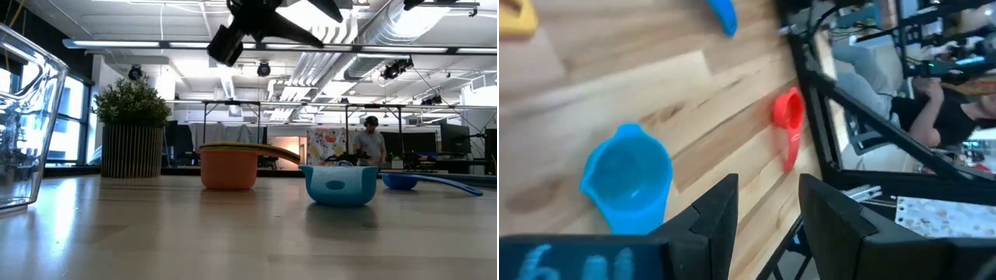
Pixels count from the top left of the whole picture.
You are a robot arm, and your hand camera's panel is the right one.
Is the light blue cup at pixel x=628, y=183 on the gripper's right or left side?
Left, no doubt.
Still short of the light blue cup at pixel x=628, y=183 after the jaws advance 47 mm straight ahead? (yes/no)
Yes
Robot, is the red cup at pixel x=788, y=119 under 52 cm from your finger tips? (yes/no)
Yes
